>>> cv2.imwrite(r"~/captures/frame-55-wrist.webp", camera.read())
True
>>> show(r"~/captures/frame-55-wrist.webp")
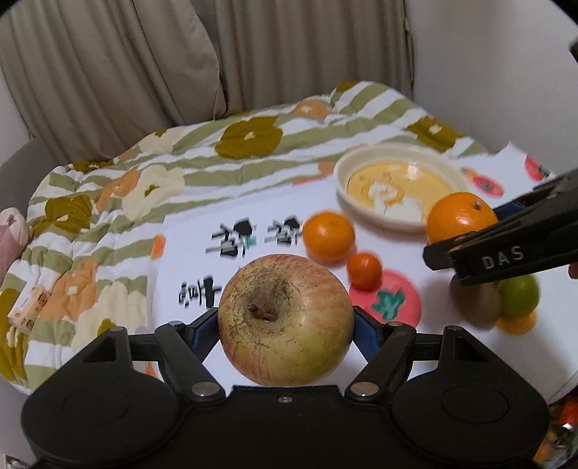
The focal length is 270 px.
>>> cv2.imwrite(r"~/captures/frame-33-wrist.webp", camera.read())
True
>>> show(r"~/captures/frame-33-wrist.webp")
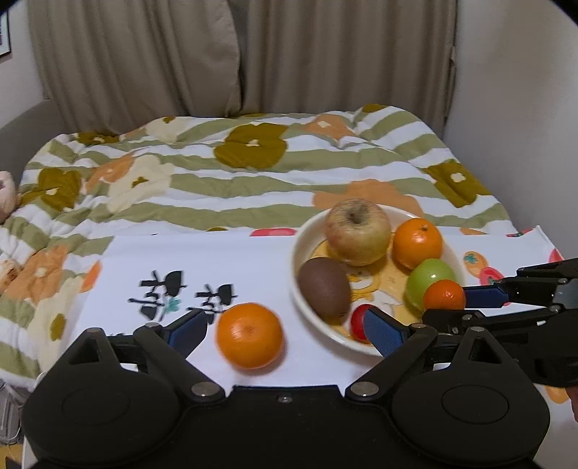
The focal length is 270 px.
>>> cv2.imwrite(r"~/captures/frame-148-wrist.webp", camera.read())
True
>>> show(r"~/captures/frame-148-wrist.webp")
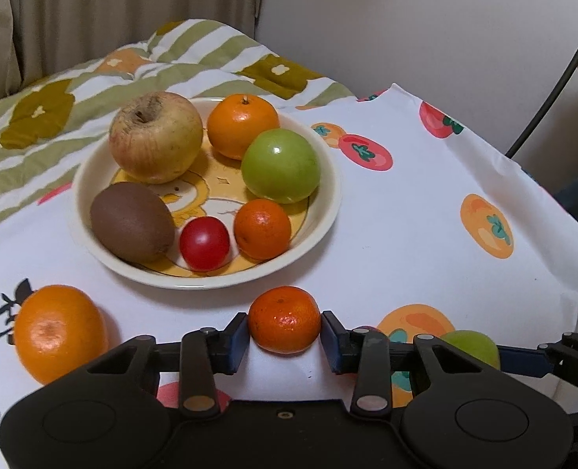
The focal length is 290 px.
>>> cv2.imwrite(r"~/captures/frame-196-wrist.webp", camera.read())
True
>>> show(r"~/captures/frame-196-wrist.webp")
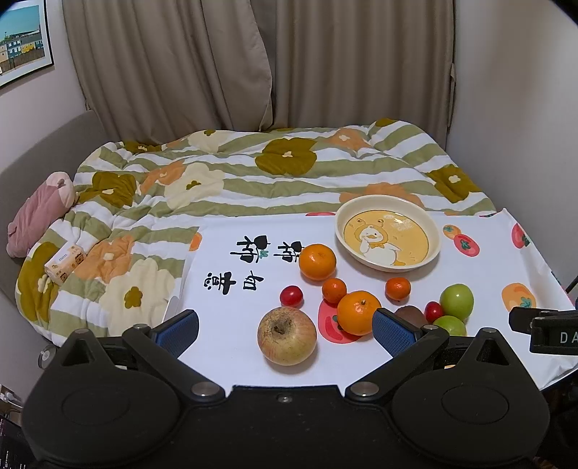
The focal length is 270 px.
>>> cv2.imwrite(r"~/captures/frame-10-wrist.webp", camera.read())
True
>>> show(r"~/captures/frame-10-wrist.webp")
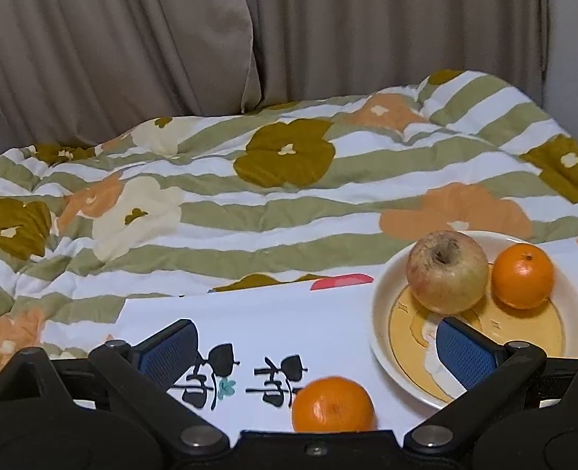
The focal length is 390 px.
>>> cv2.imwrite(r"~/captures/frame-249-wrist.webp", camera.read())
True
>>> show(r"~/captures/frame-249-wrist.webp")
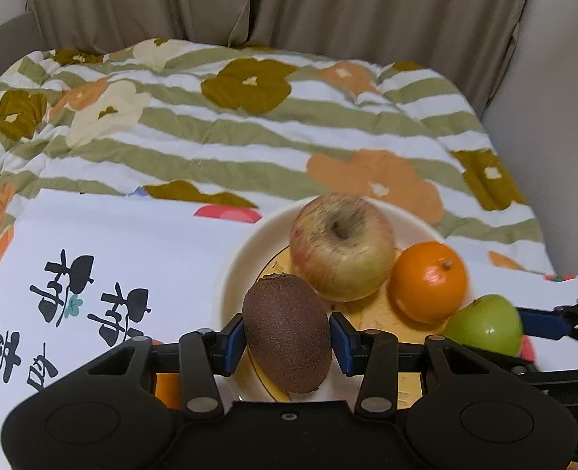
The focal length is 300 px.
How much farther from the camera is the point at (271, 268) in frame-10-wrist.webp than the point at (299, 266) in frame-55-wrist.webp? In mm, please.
589
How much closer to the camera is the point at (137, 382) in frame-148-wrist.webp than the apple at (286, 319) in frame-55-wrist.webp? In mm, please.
47
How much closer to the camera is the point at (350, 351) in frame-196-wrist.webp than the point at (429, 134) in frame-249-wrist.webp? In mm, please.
312
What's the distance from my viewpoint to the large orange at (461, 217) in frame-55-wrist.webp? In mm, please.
153
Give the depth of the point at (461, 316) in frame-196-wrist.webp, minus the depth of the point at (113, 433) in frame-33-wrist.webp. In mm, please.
279
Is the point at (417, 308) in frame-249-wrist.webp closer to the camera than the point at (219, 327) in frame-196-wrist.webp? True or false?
True.
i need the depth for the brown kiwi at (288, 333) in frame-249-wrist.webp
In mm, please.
133
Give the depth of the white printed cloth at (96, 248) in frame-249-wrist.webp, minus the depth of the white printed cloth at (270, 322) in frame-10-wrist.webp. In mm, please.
-150
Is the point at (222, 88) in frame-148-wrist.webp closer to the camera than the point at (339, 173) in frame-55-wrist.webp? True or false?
False.
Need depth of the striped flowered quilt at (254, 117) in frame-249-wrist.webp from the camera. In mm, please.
673
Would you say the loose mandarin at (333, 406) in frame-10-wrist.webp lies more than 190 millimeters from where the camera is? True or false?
True.
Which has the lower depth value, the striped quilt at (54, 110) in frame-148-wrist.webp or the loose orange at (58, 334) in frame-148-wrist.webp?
loose orange
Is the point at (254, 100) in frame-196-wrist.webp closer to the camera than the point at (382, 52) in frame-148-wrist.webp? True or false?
False.
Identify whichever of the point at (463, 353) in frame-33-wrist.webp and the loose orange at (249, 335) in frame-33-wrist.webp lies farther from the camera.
loose orange at (249, 335) in frame-33-wrist.webp
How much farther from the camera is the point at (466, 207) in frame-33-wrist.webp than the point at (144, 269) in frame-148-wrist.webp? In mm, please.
470
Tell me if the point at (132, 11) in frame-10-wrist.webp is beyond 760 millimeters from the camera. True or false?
True.
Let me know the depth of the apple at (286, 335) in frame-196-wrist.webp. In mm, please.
299
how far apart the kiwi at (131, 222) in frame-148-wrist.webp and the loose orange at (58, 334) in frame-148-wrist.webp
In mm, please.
77
